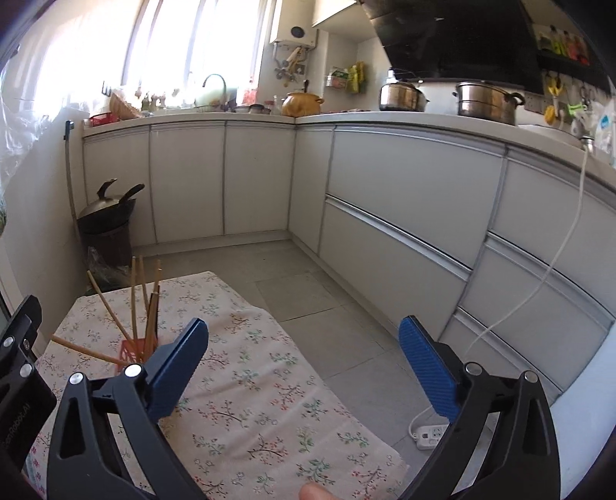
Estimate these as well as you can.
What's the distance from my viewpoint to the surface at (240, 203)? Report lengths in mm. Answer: approximately 1281 millimetres
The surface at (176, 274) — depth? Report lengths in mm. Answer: approximately 1065 millimetres
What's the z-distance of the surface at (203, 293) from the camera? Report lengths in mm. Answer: approximately 551 millimetres
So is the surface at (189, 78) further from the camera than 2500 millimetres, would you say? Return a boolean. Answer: false
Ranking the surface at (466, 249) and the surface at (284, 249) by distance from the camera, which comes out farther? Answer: the surface at (284, 249)
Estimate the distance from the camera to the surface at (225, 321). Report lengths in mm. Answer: approximately 478 millimetres
